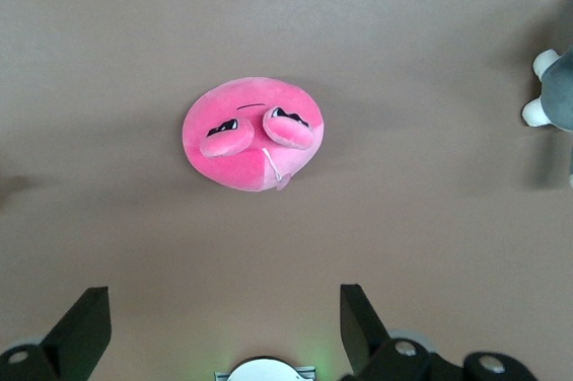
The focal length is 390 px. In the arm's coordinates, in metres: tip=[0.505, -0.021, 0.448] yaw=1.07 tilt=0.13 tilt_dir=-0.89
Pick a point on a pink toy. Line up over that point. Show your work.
Pink toy: at (254, 128)
Going straight down, the gripper lands at: (251, 142)
Offset right in the picture ≈ 0.003 m
Offset up in the picture ≈ 0.015 m
Picture right, in the arm's axes = (cos(yaw), sin(yaw)) = (cos(1.07), sin(1.07)) = (0.480, 0.877)
Picture up, in the arm's axes = (-sin(yaw), cos(yaw)) = (-0.877, 0.480)
Move = offset right * picture right + offset up * picture up = 0.003 * (0.480, 0.877) + 0.015 * (-0.877, 0.480) = (-0.012, 0.010) m
Goal = tip + move = (0.505, -0.021) + (-0.012, 0.010) = (0.493, -0.011) m
Length of the move = sqrt((-0.012)^2 + 0.010^2) = 0.016 m
Lined up before moving (within 0.02 m)? 0.016 < 0.02, so yes
